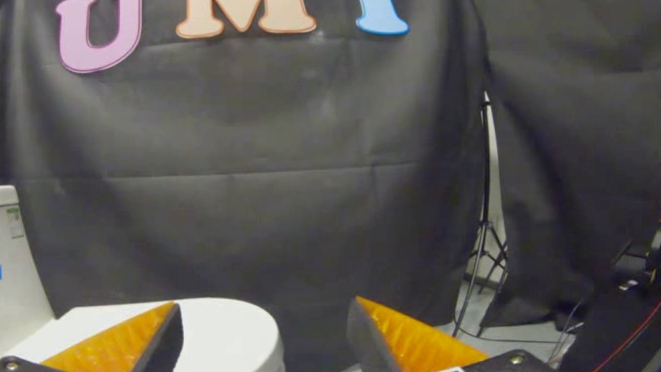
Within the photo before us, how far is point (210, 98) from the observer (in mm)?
748

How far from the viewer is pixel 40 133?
64.5cm

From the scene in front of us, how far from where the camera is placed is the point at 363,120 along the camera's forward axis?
81.4cm

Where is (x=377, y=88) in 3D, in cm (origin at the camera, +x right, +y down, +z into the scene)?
(13.3, -29.2, 82.7)

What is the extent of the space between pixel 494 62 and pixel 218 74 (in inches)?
32.96

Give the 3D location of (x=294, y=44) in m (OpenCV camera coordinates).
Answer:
(-0.081, -0.427, 0.785)

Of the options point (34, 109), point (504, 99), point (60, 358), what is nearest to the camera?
point (60, 358)

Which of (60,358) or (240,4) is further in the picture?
(240,4)

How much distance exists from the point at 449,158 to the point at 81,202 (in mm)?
1022

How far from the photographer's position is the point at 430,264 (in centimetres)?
90.5

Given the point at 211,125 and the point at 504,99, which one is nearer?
the point at 211,125

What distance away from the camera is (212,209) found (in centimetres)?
74.1

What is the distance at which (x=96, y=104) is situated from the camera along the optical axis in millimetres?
683

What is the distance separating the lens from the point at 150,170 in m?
0.71

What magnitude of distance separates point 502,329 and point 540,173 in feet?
1.90

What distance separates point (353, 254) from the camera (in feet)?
2.68

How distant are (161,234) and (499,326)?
1112 mm

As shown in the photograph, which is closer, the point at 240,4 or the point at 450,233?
the point at 240,4

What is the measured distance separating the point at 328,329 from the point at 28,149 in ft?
3.43

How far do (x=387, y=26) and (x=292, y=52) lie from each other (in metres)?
0.30

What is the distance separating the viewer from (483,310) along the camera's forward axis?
3.468ft

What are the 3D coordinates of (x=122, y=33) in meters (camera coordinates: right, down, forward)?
(-0.551, -0.496, 0.677)

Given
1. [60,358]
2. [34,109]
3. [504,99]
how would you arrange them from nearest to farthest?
1. [60,358]
2. [34,109]
3. [504,99]
